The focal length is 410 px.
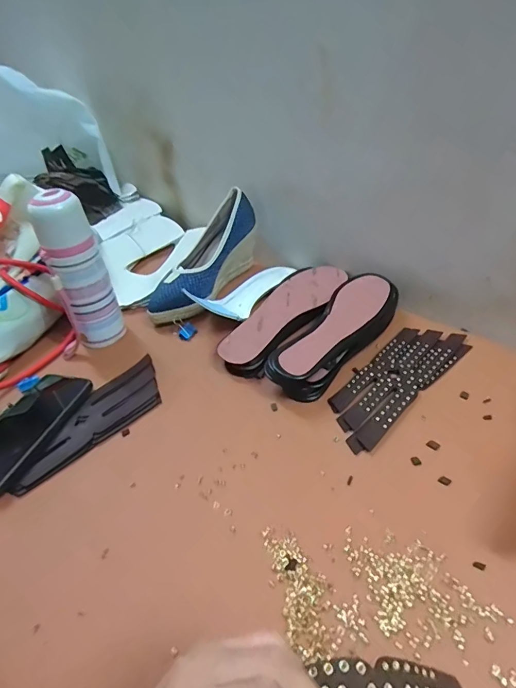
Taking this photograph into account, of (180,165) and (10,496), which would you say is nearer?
(10,496)

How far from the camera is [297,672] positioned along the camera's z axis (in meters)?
0.211

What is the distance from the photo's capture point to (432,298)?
0.601 meters

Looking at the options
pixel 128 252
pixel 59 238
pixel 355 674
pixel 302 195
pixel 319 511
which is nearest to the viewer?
pixel 355 674

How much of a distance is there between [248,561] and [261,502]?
0.054 m

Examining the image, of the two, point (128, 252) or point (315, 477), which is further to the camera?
point (128, 252)

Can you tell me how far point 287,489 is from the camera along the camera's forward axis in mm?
398

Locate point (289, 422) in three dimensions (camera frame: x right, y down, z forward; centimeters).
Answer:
(3.5, 8.7, 46.1)

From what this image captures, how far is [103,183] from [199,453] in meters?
0.612

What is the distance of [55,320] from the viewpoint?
60.0 cm

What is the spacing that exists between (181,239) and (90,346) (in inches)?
11.13

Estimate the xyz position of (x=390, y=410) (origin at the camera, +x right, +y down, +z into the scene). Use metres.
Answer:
(0.144, 0.073, 0.450)

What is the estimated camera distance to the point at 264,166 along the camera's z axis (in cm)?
83.2

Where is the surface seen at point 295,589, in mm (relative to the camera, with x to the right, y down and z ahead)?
(30, 199, 333)

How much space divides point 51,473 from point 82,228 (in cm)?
28.1

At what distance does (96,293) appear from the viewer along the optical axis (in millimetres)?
532

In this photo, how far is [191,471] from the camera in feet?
1.392

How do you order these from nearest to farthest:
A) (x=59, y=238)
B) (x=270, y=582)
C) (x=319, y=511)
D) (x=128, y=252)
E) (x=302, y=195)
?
(x=270, y=582) → (x=319, y=511) → (x=59, y=238) → (x=302, y=195) → (x=128, y=252)

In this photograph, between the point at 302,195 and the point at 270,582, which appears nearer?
the point at 270,582

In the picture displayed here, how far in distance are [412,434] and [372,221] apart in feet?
1.067

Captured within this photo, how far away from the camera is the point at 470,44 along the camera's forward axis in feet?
1.546

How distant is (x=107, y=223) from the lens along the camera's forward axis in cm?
78.4

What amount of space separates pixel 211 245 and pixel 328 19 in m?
0.511
